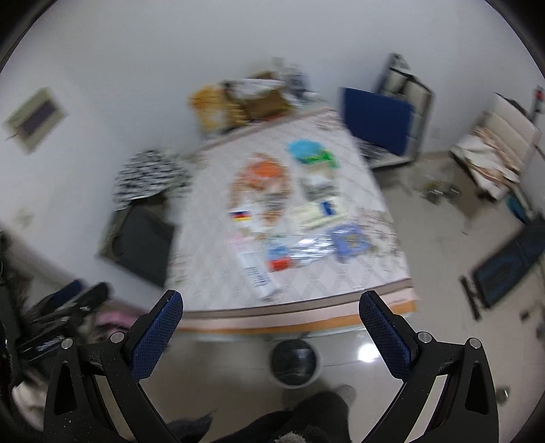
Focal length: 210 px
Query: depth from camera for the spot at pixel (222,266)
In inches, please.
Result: The estimated depth of the spot at pixel (222,266) from the camera is 23.0 inches.
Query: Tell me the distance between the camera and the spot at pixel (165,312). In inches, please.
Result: From the lens, the spot at pixel (165,312) is about 3.6 inches away.
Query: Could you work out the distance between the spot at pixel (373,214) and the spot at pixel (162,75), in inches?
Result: Straight-line distance, the spot at pixel (373,214) to the spot at pixel (162,75): 49.9 inches.
